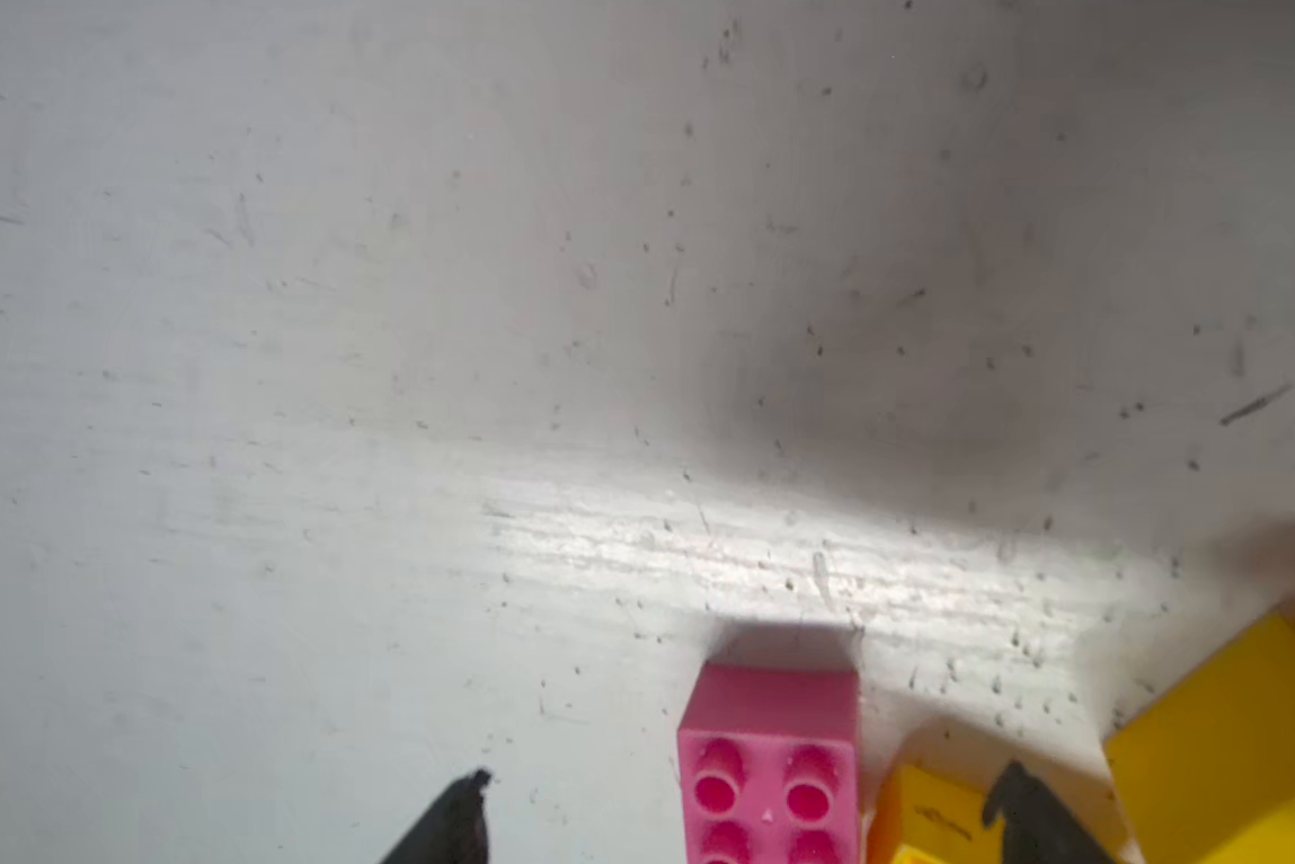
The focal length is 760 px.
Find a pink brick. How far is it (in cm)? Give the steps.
Pixel: (770, 724)
Endpoints: (683, 788), (857, 786)
Size in pixels = sqrt((857 - 683)^2 + (788 - 786)^2) = 174 px
True size: about 3.0 cm
Depth = focal length * true size / size in pixels = 760 * 3.0 / 174 = 13.1 cm
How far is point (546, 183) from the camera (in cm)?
13.7
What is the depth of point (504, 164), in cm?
13.8
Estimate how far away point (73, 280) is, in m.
0.160
